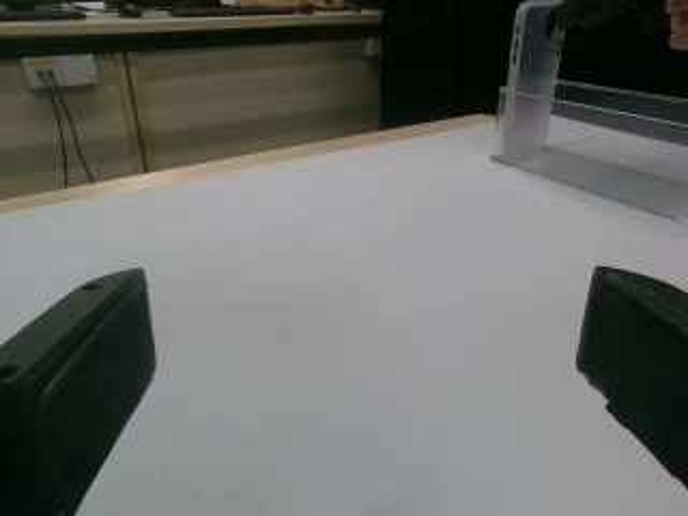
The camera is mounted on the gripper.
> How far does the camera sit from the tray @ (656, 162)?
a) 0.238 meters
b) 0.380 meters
b) 0.380 meters
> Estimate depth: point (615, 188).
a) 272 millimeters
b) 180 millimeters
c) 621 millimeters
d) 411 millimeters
d) 411 millimeters
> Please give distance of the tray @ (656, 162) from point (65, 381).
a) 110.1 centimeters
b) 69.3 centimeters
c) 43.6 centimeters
c) 43.6 centimeters
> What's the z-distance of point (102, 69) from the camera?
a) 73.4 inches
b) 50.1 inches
b) 50.1 inches
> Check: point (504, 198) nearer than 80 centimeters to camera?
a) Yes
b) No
a) Yes
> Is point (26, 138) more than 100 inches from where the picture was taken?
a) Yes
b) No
b) No
